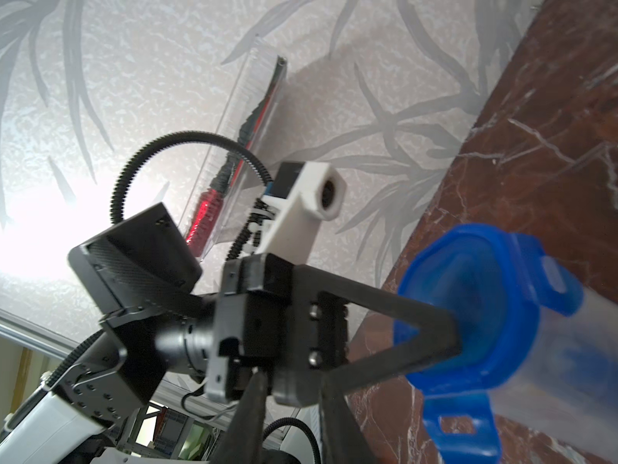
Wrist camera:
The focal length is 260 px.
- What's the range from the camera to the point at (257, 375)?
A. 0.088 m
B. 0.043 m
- A.
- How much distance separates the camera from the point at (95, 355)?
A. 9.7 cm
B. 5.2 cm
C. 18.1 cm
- C.
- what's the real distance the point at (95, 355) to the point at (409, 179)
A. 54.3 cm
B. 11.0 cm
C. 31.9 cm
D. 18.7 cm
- A.
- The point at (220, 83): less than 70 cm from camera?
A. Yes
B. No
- A.
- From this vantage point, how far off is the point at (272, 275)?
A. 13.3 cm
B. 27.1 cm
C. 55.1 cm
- A.
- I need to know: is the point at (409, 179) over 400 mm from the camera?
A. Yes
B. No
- A.
